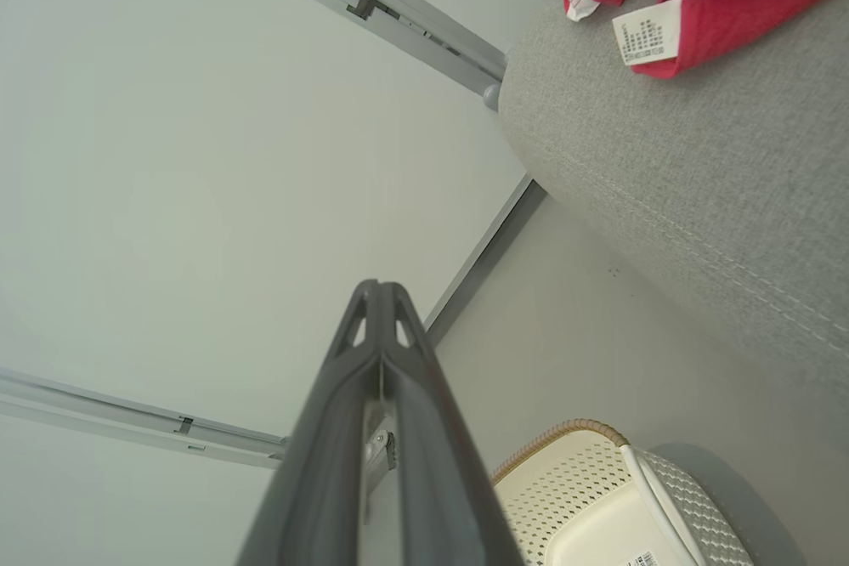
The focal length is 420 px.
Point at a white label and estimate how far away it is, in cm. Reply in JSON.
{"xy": [648, 27], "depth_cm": 20.0}
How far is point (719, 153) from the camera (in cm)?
19.2
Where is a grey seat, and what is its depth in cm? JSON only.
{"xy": [730, 165], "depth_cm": 18.6}
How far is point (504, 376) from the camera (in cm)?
76.7
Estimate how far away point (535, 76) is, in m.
0.366
